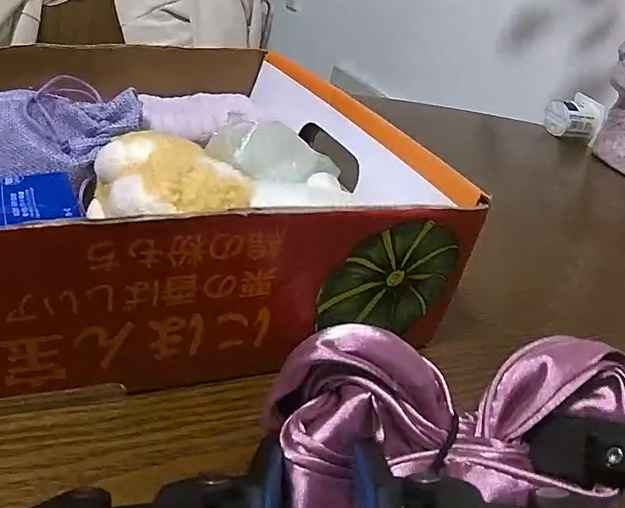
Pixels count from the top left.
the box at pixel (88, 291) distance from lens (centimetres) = 15.3
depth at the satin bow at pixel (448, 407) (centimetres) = 16.5
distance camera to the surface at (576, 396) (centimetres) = 15.9
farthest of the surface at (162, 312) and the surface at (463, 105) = surface at (463, 105)
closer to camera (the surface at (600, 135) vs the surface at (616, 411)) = surface at (616, 411)
